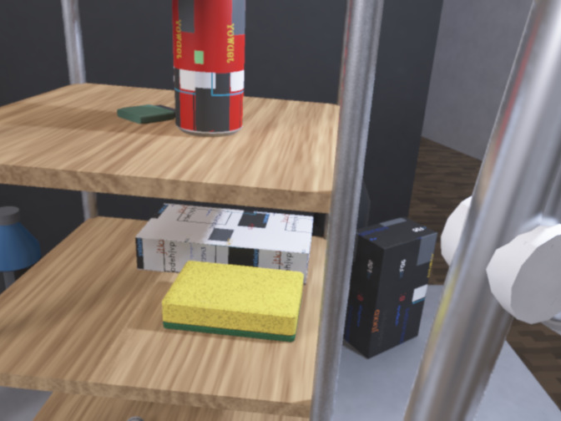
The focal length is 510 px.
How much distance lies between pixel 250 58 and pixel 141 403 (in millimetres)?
681

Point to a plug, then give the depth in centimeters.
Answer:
(147,114), 42.1 centimeters

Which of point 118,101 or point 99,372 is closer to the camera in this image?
point 99,372

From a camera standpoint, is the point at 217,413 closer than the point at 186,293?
No

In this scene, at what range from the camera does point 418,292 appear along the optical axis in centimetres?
68.2

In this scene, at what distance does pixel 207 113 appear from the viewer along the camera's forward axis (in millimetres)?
383

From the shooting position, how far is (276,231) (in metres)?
0.531

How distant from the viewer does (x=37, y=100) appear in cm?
47.6

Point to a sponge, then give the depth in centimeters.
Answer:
(235, 301), 42.6 centimeters

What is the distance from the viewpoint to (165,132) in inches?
15.76

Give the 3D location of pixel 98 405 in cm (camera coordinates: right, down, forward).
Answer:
(-19.7, 21.2, 56.4)

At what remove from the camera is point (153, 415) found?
55.3 cm

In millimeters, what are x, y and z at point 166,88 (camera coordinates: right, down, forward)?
(-224, -242, 1015)

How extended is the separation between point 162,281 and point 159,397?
0.148 metres

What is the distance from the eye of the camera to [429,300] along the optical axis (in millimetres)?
811

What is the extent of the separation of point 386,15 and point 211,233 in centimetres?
68.4

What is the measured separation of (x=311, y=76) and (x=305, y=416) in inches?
31.01

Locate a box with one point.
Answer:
(387, 285)

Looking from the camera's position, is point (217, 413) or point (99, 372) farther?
point (217, 413)

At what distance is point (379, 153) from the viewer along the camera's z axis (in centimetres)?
110.5
